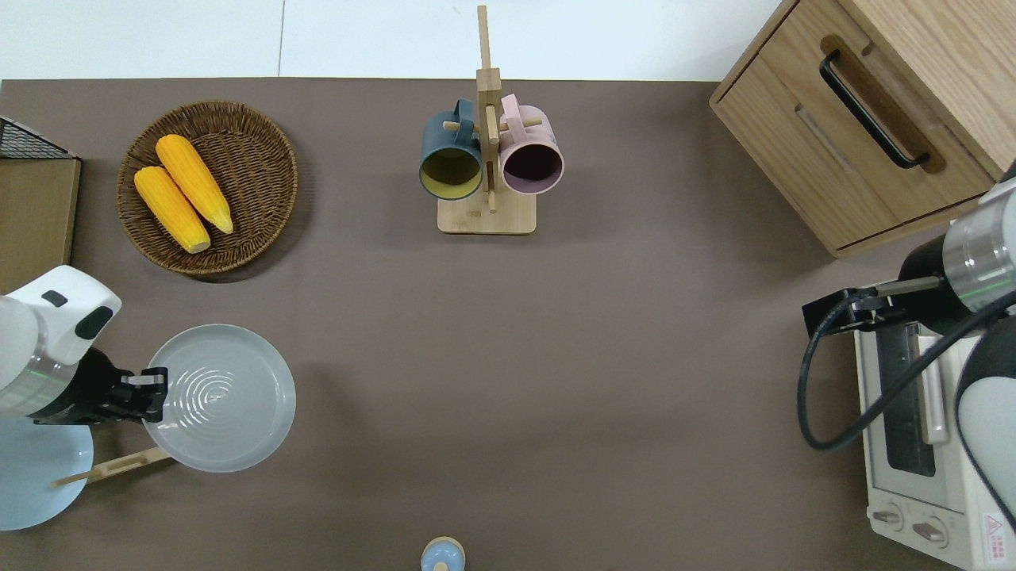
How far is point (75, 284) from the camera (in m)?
0.469
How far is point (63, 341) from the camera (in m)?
0.442
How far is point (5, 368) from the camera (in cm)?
40.4
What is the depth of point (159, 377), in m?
0.554
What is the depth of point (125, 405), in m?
0.553
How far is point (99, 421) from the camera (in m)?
0.578
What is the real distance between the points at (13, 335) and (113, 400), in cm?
14.9
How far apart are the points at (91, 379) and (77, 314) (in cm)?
7.1
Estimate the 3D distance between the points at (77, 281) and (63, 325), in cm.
4.5
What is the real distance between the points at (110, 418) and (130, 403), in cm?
3.5
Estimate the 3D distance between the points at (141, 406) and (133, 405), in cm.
1.3
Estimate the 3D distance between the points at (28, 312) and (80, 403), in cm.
9.9
